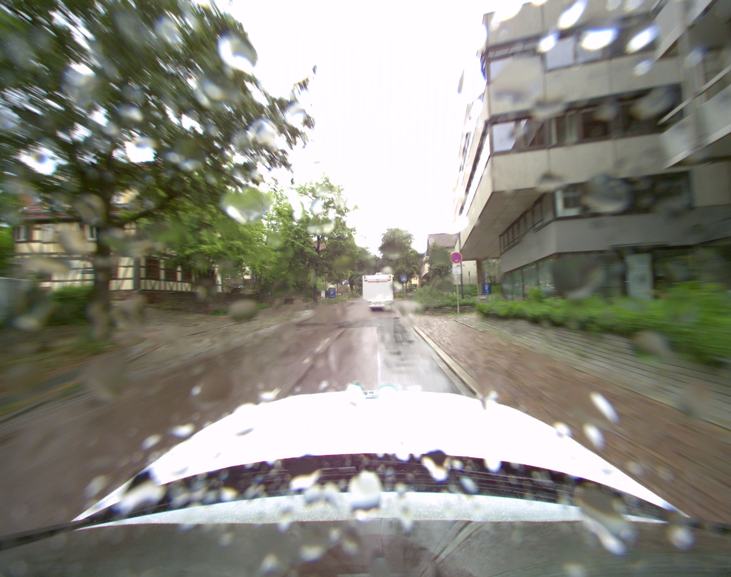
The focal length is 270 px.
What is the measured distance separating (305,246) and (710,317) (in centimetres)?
2125

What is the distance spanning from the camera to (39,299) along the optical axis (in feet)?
34.8

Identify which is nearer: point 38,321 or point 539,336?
point 539,336

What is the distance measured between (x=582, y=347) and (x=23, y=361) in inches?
404

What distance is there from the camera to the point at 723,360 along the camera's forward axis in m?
3.11

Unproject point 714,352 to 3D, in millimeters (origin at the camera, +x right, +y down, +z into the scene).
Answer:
(4053, 769, 3221)

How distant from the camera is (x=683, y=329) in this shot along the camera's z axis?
11.8ft

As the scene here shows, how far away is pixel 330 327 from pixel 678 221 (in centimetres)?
1486

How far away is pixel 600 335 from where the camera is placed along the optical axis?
201 inches

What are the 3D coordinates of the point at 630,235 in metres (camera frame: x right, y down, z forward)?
(10.92, -2.13, 11.51)

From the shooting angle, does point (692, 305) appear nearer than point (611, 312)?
Yes

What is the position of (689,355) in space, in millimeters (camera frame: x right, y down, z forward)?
(4113, 872, 3530)

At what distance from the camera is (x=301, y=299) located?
34716 mm

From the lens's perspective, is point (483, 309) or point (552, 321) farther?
point (483, 309)

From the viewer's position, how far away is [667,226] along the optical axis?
442 inches

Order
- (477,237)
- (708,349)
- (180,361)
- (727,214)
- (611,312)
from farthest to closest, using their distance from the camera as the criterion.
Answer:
1. (477,237)
2. (727,214)
3. (180,361)
4. (611,312)
5. (708,349)

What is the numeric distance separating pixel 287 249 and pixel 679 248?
22308mm

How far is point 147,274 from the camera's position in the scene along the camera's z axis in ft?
59.2

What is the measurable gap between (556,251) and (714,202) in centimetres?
585

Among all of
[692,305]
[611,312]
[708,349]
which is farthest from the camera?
[611,312]

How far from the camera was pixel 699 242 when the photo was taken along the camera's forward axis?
35.8 feet

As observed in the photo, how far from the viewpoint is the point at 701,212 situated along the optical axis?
36.1 ft

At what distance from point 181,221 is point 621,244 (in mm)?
17642
